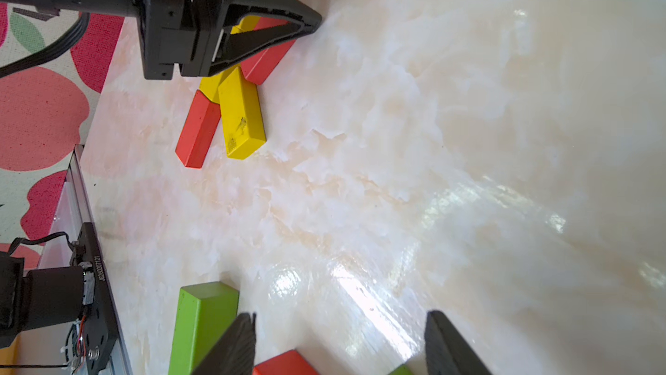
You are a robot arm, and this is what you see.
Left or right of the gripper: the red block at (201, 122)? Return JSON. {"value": "left"}
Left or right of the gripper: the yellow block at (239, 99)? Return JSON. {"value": "left"}
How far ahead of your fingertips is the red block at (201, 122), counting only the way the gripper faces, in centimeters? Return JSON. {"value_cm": 18}
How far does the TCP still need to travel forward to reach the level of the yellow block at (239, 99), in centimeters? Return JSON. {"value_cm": 16}
